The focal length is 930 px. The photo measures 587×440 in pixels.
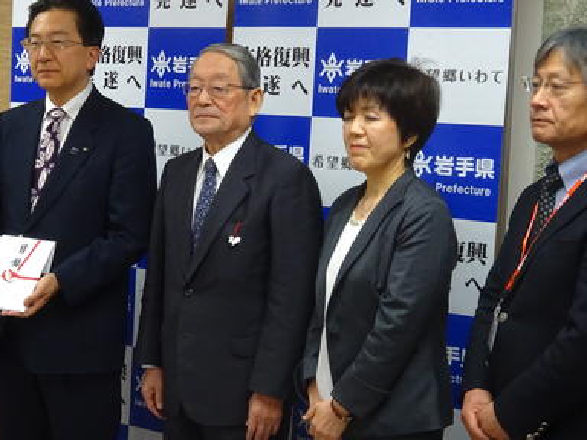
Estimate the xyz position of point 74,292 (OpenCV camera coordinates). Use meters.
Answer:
(-0.56, 0.19, 2.36)

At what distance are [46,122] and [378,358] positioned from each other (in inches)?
45.3

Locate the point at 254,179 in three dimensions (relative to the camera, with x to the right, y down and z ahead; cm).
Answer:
(-10, -10, 230)

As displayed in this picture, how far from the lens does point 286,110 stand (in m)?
2.75

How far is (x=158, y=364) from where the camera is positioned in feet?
8.07

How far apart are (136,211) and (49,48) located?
1.64ft

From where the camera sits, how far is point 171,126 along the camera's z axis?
9.65 feet

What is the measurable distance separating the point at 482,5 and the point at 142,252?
3.67ft

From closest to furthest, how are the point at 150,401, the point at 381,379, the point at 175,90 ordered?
1. the point at 381,379
2. the point at 150,401
3. the point at 175,90

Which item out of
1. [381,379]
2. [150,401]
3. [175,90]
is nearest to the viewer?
[381,379]

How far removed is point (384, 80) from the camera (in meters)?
2.10

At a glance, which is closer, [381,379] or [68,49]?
[381,379]

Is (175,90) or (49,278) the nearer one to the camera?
(49,278)

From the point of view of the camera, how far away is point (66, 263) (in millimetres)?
2367

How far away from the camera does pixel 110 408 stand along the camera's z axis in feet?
8.36

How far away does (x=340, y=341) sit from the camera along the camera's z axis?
83.1 inches

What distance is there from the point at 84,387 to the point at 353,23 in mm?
1257

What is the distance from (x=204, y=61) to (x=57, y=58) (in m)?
0.44

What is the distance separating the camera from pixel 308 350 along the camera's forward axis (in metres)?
2.23

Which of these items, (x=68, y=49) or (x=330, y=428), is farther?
(x=68, y=49)

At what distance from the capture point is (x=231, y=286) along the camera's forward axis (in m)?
2.27

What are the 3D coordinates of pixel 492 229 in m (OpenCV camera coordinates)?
(0.53, 0.03, 2.54)

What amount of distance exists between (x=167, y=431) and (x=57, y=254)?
0.55m
